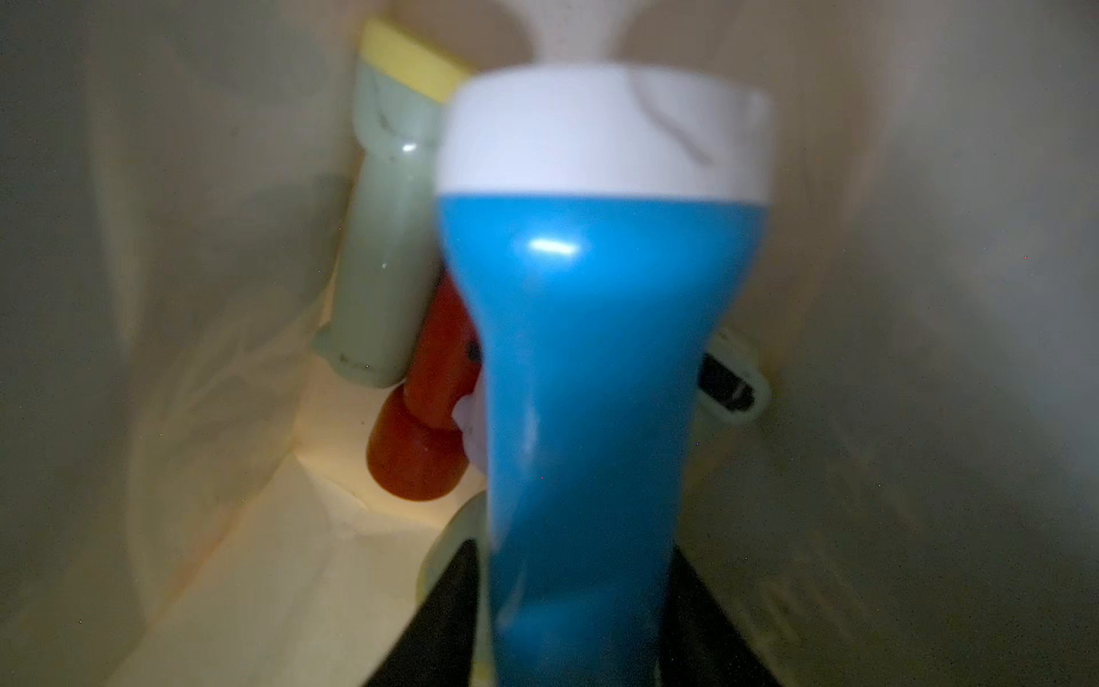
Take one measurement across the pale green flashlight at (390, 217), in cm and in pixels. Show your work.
Real span: about 10.6 cm
Opposite edges: (363, 385), (419, 39)
Apparent span = sqrt((419 - 363)^2 + (385 - 39)^2) = 351 px
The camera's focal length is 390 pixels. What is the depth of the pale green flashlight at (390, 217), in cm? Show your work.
Depth = focal length * real span / apparent span = 390 * 10.6 / 351 = 11.8 cm
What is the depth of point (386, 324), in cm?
13.7
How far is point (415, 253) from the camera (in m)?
0.127
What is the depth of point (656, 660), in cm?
7.9
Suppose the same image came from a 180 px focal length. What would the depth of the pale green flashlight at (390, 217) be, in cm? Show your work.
Depth = focal length * real span / apparent span = 180 * 10.6 / 351 = 5.4 cm
